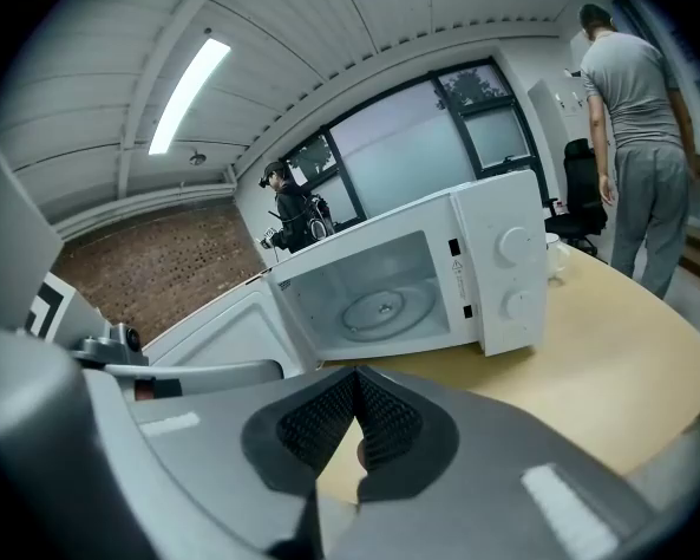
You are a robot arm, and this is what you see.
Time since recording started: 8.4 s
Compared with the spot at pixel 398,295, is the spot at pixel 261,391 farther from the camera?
Nope
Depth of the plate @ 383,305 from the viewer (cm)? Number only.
42.8
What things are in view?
A white microwave with its door open, a yellowish table, a white mug, a black office chair, two people, windows and a gripper.
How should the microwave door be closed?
Push the door gently on its hinge until it latches, keeping the gripper clear of the gap.
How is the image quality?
Fairly clear, with strong fisheye distortion and dark corners.
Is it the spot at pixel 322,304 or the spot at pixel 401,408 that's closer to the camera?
spot at pixel 401,408
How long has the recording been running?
8.4 seconds
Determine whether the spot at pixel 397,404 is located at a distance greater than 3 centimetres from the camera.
Yep
